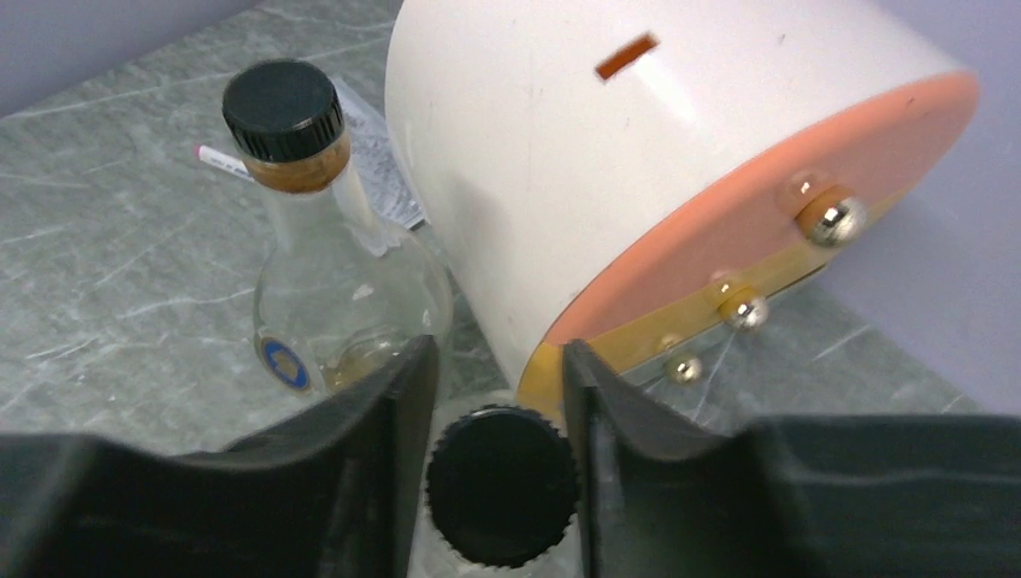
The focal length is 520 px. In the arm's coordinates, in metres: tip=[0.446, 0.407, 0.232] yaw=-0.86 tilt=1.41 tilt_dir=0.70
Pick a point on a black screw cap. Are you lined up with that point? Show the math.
Black screw cap: at (502, 485)
Where the gripper would land, going straight down: (472, 488)
Offset right in the picture ≈ -0.001 m
Offset up in the picture ≈ -0.044 m
Picture right, in the arm's axes = (cos(yaw), sin(yaw)) = (cos(-0.86), sin(-0.86)) = (0.652, -0.758)
Picture up, in the arm's axes = (-sin(yaw), cos(yaw)) = (0.758, 0.652)
Move = offset right × picture right + offset up × picture up = -0.001 × (0.652, -0.758) + (-0.044) × (0.758, 0.652) = (-0.034, -0.028) m
New position = tip + move = (0.446, 0.407) + (-0.034, -0.028) = (0.412, 0.379) m
Length of the move = √((-0.034)² + (-0.028)²) = 0.044 m
Lined up (within 0.02 m)? 0.044 ≥ 0.02, so no
